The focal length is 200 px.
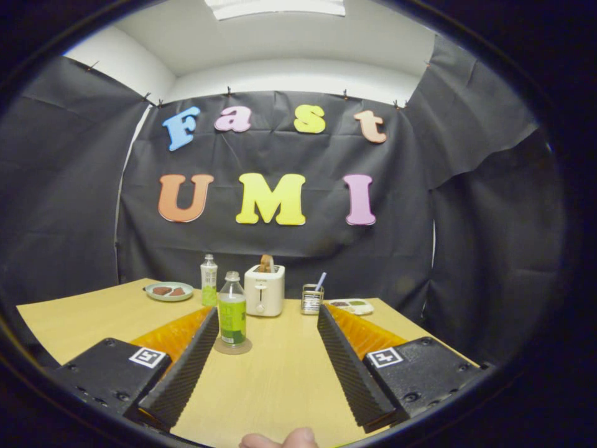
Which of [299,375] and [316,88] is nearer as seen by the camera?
[299,375]

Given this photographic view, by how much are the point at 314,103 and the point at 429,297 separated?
1.428 meters

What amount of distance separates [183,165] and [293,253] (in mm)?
799

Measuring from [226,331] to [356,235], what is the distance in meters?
0.719

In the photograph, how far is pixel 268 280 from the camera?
0.619 meters

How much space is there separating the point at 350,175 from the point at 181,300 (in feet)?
3.248

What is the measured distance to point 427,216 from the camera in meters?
0.882

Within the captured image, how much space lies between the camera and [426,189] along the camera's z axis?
0.902 metres

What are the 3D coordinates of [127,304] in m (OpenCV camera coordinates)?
(-0.572, 0.321, 0.438)

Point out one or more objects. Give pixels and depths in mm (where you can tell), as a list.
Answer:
- toaster [264,289]: 610 mm
- cup [311,299]: 685 mm
- plate [169,290]: 651 mm
- clear round coaster [232,348]
- small tray [352,305]: 679 mm
- wooden table [116,314]: 345 mm

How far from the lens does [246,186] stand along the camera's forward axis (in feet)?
3.050

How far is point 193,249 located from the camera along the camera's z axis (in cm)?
85.6

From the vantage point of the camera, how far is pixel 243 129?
0.969 metres

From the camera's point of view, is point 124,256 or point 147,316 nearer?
point 147,316

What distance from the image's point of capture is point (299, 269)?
2.901 feet

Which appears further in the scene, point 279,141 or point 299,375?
point 279,141

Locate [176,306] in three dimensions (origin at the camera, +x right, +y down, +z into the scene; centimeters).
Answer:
(-41.3, 33.3, 54.6)

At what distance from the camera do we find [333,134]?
3.270 feet
